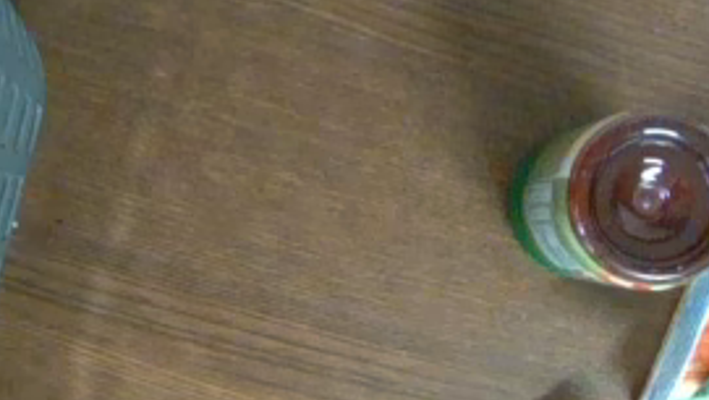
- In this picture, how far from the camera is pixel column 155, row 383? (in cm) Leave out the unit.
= 38.9
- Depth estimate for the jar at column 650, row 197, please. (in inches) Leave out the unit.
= 13.0
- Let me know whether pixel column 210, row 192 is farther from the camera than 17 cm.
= Yes.
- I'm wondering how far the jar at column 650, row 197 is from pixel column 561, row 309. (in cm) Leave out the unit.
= 9.3
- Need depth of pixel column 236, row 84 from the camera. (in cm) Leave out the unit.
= 40.0
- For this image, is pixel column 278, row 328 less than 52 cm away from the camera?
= Yes.
